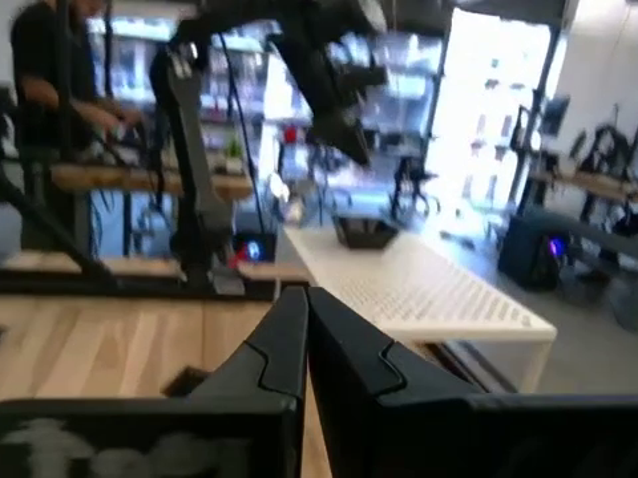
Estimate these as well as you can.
Compare the depth of the spot at x=146, y=165 and the spot at x=164, y=320; which is closer to the camera?
[1] the spot at x=164, y=320
[2] the spot at x=146, y=165
1

Who's closer to the camera, the spot at x=542, y=94 or the spot at x=222, y=247?
[1] the spot at x=222, y=247
[2] the spot at x=542, y=94
1

Checking: how far is the spot at x=404, y=183 from my camera right now?
[1] 7.9m
[2] 5.0m
2

How far off is the spot at x=423, y=201 from whoever took this picture?
[1] 9.1m
[2] 5.1m
2

Please tell me the depth of the spot at x=488, y=63 as seen from the camera.
[1] 4.7m
[2] 2.9m
[3] 1.7m
1

Checking: how far is the spot at x=423, y=201 from the spot at x=488, y=63?
[1] 0.8m
[2] 3.0m
[3] 1.6m
3

I'm wondering how far the spot at x=404, y=183 is from the spot at x=164, y=320.
[1] 7.7m
[2] 4.6m
[3] 12.9m
2

